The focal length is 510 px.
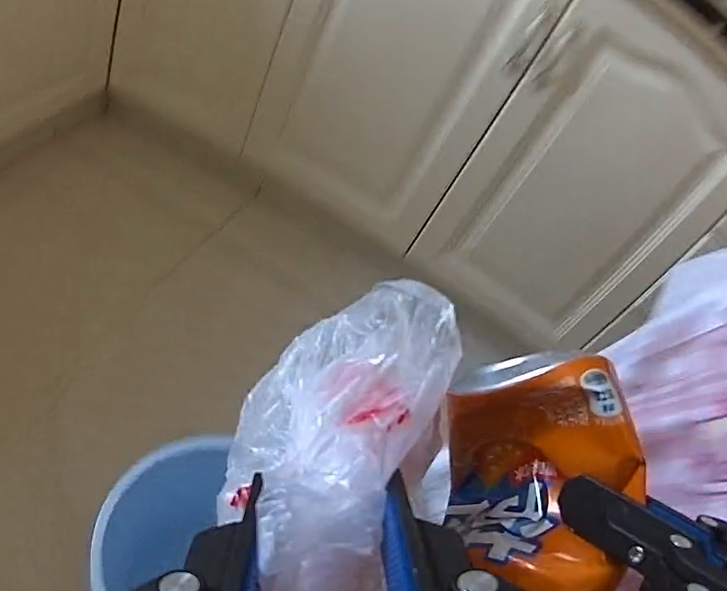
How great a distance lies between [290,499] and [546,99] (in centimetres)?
79.4

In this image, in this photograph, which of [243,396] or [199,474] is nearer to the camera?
[199,474]

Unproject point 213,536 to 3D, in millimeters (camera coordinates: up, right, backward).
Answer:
(-46, -28, -87)

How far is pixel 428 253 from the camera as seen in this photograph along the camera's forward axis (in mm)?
1013

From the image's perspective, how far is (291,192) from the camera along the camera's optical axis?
3.469 feet

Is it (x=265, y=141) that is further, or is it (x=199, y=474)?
(x=265, y=141)

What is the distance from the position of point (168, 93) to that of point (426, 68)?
0.580 m

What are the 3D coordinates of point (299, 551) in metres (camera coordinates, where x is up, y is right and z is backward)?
(-0.055, -0.013, -0.100)

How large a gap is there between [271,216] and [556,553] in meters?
1.019

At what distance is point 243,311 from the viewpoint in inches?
35.58

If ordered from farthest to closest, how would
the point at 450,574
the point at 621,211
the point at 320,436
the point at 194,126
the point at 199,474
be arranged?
1. the point at 194,126
2. the point at 621,211
3. the point at 199,474
4. the point at 320,436
5. the point at 450,574

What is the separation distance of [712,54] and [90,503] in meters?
1.114

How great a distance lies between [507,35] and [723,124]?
366 mm

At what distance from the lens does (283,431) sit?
4.73 inches

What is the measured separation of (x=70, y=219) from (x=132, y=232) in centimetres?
13.2

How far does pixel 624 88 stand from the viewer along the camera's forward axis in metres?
0.672

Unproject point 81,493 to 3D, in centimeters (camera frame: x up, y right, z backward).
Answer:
(-26.7, -39.1, -59.0)

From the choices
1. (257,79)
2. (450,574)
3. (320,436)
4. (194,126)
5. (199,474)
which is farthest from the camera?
(194,126)

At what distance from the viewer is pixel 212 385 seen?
78.7cm

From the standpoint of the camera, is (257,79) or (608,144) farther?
(257,79)

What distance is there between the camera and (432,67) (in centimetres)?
78.7

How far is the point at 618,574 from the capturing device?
138mm

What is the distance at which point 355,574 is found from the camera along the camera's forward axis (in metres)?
0.103
